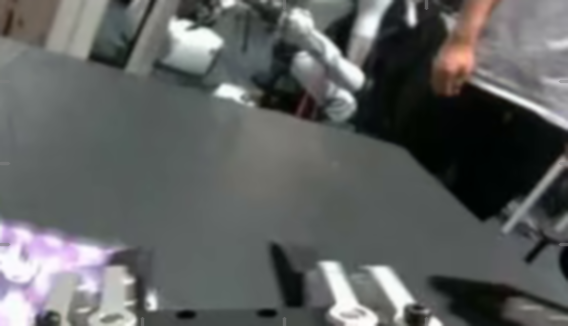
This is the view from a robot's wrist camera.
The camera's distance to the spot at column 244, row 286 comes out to 418 mm.
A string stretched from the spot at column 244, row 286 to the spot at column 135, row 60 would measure 1335 mm.
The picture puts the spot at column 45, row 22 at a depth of 1262 mm.
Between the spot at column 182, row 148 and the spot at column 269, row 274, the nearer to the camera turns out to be the spot at column 269, row 274.
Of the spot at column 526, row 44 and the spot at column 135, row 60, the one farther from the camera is the spot at column 135, row 60.
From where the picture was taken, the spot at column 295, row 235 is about 521 mm away.
